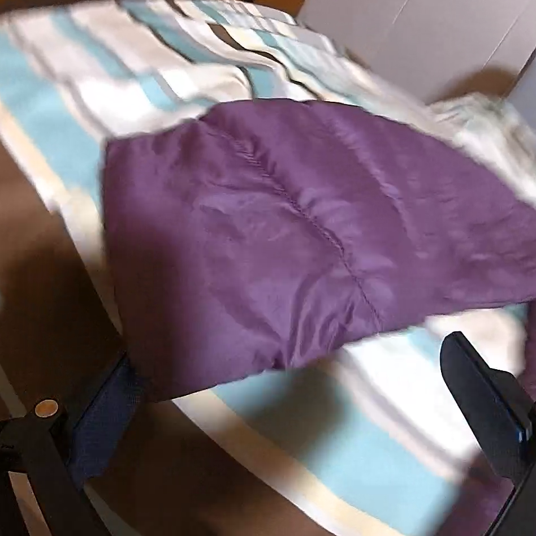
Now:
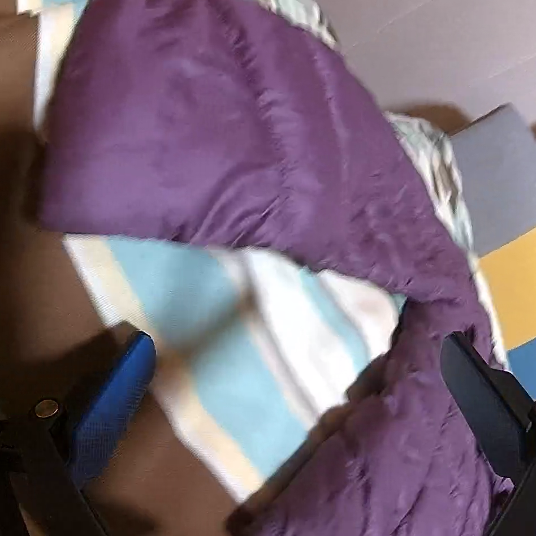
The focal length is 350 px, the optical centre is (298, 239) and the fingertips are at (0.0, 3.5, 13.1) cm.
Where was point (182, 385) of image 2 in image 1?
[305, 480]
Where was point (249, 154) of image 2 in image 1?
[312, 264]
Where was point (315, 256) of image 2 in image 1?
[413, 315]
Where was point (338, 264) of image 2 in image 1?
[441, 308]
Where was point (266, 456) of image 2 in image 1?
[412, 518]
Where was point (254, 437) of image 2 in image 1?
[399, 510]
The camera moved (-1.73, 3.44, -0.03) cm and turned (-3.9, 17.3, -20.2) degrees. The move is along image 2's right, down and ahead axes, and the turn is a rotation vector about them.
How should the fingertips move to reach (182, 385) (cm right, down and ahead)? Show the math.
Match in image 1: (305, 480)
Lens distortion: too large to triangulate
Depth ≈ 12.1 cm
Right of the camera ≈ -4.5 cm
Down from the camera ≈ 5.7 cm
Offset = (right, down, depth) − fingertips = (-4.5, 5.7, 12.1) − (0.0, 3.5, 13.1) = (-4.5, 2.2, -1.0) cm
Between the fingers? no
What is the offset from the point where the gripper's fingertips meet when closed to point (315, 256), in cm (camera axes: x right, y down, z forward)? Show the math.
Match in image 1: (413, 315)
Lens distortion: too large to triangulate
Depth ≈ 19.8 cm
Right of the camera = (x − centre x) × depth ÷ focal length = (315 − 298) × 19.8 ÷ 350 = 1.0 cm
Down from the camera = (y − centre y) × depth ÷ focal length = (256 − 239) × 19.8 ÷ 350 = 1.0 cm
Offset = (right, down, depth) − fingertips = (1.0, 1.0, 19.8) − (0.0, 3.5, 13.1) = (1.0, -2.5, 6.7) cm
Between the fingers? no
